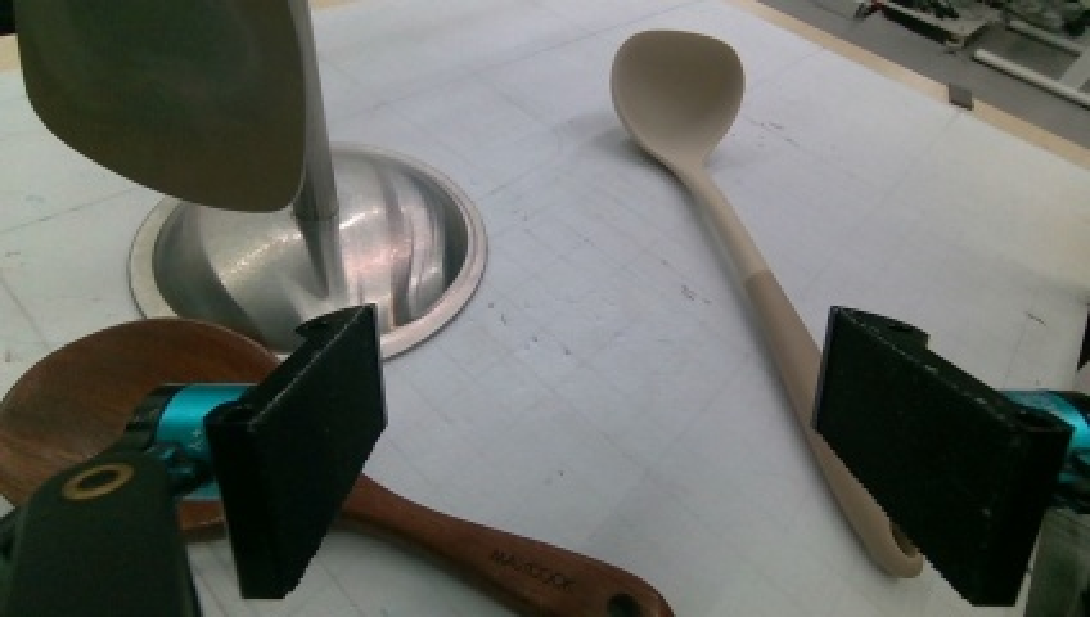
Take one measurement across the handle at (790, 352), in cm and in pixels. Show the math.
Actual span ≈ 21.5 cm
Endpoints: (698, 168), (903, 577)
Span in the image = sqrt((903 - 698)^2 + (577 - 168)^2) = 457 px
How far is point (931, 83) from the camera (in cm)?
53.2
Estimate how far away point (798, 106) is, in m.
0.420
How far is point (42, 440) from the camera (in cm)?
13.4
